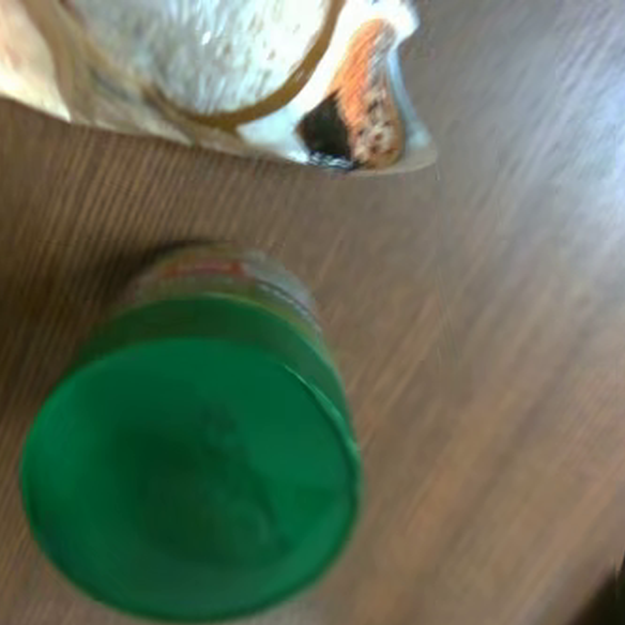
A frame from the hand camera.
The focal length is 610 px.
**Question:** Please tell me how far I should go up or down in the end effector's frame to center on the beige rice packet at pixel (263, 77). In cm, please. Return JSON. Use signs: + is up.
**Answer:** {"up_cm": 6.7}

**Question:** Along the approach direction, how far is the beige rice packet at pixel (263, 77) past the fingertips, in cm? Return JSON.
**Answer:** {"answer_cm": 7.4}

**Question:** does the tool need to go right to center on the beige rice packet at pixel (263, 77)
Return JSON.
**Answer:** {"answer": false}

